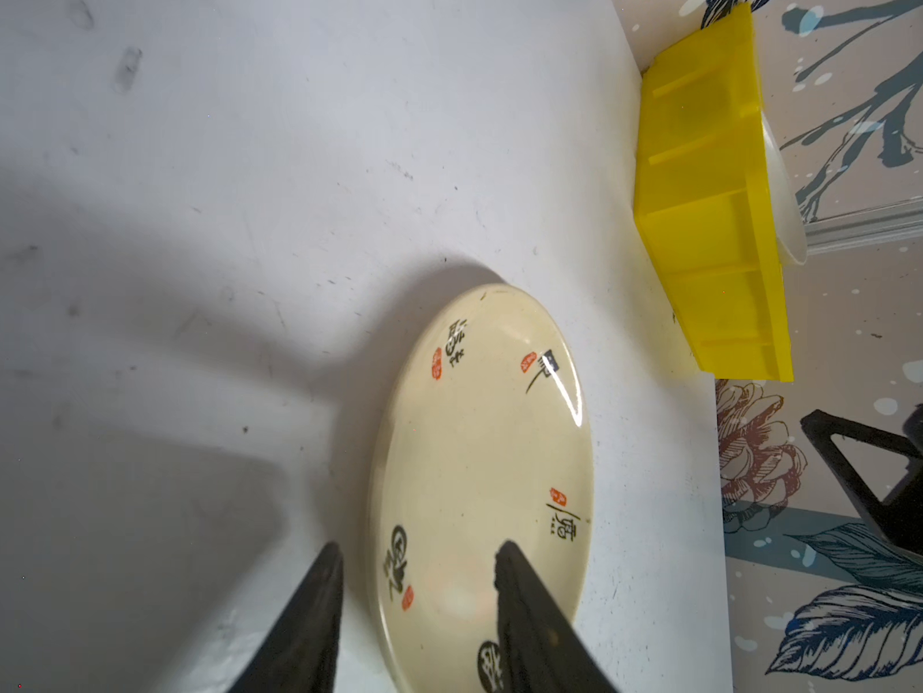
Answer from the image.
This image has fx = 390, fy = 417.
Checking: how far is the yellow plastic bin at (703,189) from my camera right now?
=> roughly 33.5 cm
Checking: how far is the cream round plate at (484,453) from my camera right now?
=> roughly 16.3 cm
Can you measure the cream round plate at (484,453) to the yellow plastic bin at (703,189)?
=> roughly 32.3 cm
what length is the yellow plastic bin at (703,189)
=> roughly 40.3 cm
